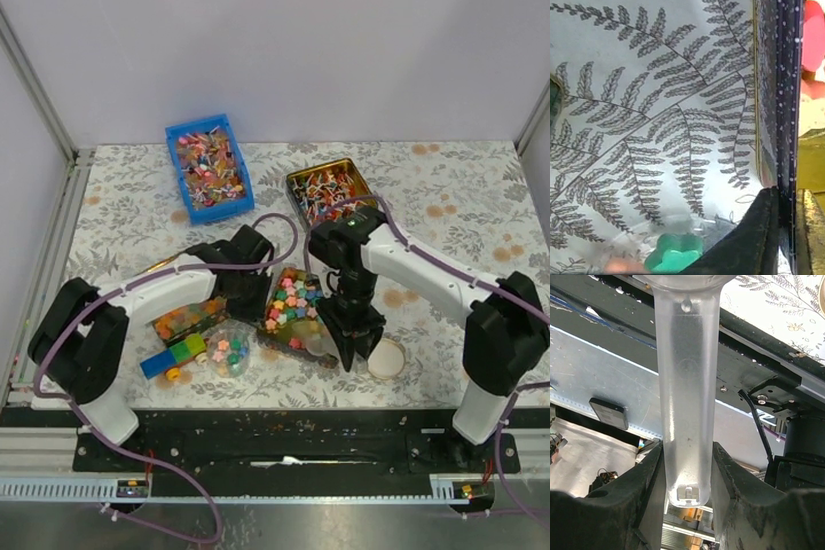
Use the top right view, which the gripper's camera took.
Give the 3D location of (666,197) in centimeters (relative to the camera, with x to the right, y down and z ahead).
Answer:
(-0.7, 2.5, 19.0)

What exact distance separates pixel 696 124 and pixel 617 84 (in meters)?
0.03

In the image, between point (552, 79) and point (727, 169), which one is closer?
point (552, 79)

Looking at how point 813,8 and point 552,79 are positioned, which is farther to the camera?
point 552,79

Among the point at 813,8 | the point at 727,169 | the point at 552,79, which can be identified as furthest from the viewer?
the point at 727,169

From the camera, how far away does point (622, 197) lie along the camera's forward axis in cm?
18.8

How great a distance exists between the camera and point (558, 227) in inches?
7.65

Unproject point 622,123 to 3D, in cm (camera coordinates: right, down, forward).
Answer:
(-2.2, -0.5, 17.1)

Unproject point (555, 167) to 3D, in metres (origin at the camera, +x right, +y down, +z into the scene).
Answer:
(-0.047, 0.011, 0.179)

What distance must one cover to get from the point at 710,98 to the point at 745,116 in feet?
0.05

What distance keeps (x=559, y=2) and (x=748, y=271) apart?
4.21 inches

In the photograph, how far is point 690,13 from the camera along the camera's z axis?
5.93 inches

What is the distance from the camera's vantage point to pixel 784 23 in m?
0.09

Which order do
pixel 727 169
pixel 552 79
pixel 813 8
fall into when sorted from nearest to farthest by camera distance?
pixel 813 8 < pixel 552 79 < pixel 727 169

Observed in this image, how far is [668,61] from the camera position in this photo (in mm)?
159

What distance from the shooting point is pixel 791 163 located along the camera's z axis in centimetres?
11.1

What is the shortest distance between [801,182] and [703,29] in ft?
0.26

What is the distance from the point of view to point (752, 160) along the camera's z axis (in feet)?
0.60

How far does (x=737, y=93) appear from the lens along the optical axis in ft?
0.55

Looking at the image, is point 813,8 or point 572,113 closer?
point 813,8

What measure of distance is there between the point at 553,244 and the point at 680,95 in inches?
3.35

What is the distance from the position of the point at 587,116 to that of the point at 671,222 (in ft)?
0.20

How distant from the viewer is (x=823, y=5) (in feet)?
0.46
